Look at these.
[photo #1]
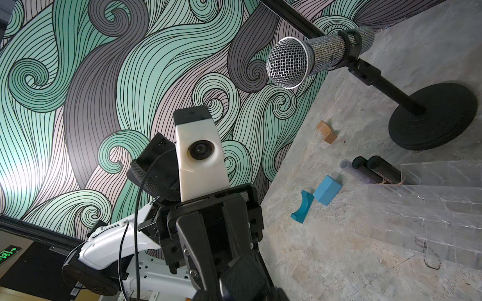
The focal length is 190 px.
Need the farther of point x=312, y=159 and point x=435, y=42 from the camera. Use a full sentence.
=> In this photo, of point x=312, y=159 and point x=435, y=42, the more distant one is point x=312, y=159.
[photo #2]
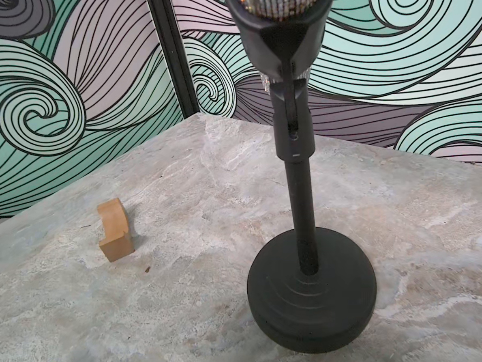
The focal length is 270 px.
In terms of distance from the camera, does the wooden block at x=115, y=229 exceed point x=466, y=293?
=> Yes
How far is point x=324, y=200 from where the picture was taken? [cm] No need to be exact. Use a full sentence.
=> The camera is separated from point x=324, y=200 by 27 centimetres.
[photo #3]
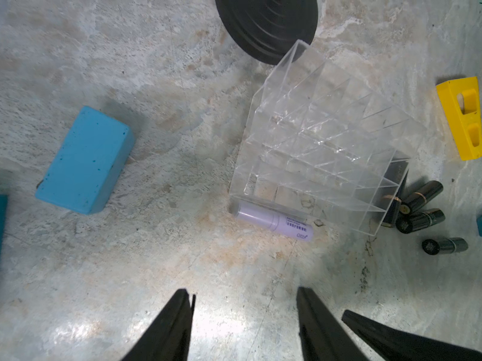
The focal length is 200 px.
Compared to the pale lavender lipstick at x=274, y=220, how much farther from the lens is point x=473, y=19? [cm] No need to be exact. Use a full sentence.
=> The depth of point x=473, y=19 exceeds that of the pale lavender lipstick at x=274, y=220 by 20 centimetres.
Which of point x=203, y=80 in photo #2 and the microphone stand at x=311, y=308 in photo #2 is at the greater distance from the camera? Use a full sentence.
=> When point x=203, y=80 in photo #2 and the microphone stand at x=311, y=308 in photo #2 are compared by camera distance, the farther is point x=203, y=80 in photo #2.
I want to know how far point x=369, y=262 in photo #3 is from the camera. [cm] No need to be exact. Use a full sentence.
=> Point x=369, y=262 in photo #3 appears at a camera distance of 24 centimetres.
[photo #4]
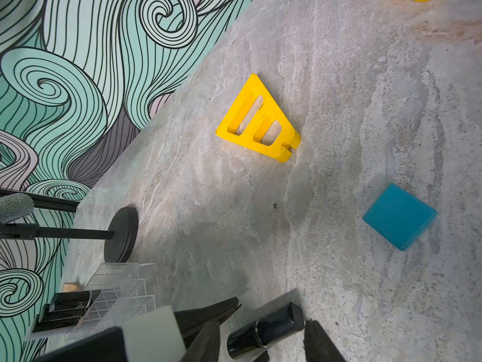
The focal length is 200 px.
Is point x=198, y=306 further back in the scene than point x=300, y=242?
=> Yes
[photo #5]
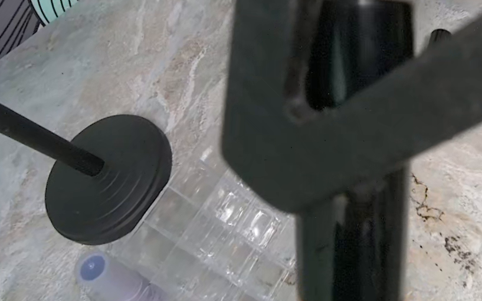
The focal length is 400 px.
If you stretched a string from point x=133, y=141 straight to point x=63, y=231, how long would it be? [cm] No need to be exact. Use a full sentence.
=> From point x=133, y=141 to point x=63, y=231 it is 9 centimetres.
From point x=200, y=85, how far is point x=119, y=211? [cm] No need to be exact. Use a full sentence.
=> The 3D distance between point x=200, y=85 and point x=119, y=211 comes to 13 centimetres.
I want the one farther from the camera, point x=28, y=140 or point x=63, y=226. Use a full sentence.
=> Between point x=63, y=226 and point x=28, y=140, the one that lies farther from the camera is point x=63, y=226.
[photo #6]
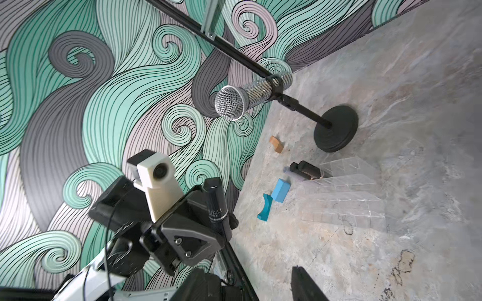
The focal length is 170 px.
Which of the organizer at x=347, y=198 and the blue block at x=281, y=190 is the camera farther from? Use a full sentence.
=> Out of the organizer at x=347, y=198 and the blue block at x=281, y=190, the one further from the camera is the blue block.
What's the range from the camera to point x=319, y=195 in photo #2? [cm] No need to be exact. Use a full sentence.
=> The distance from the camera to point x=319, y=195 in photo #2 is 27 centimetres.
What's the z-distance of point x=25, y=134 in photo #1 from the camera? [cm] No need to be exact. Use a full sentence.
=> Seen from the camera, point x=25, y=134 in photo #1 lies at a depth of 55 centimetres.
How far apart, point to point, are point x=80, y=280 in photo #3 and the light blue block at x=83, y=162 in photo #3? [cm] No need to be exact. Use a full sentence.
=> The distance separating point x=80, y=280 in photo #3 and the light blue block at x=83, y=162 in photo #3 is roughly 8 centimetres.
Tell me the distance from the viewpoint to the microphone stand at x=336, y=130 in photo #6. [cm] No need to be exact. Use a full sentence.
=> The estimated depth of the microphone stand at x=336, y=130 in photo #6 from the camera is 38 centimetres.
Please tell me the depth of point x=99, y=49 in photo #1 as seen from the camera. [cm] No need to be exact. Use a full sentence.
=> The depth of point x=99, y=49 in photo #1 is 56 centimetres.
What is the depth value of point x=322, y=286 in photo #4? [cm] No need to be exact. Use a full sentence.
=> The camera is separated from point x=322, y=286 in photo #4 by 17 centimetres.
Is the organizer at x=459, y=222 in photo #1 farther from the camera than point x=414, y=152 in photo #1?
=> No
